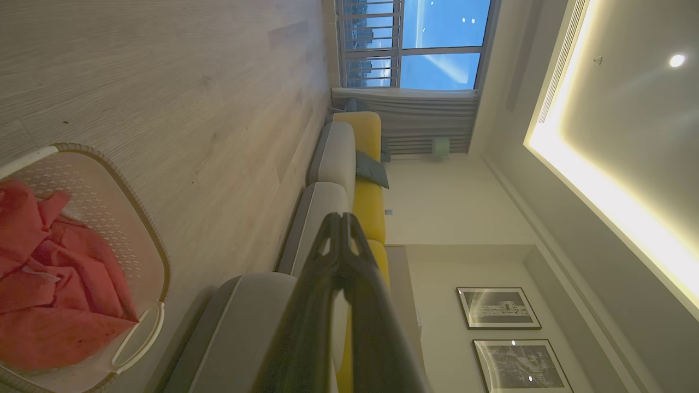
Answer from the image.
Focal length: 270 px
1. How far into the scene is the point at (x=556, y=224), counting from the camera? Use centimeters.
297
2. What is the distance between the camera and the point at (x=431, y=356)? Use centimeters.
228
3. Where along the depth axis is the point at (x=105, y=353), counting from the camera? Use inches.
15
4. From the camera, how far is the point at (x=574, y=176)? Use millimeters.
2779
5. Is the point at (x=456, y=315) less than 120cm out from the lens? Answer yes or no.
No.
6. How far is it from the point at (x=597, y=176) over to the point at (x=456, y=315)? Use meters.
2.08
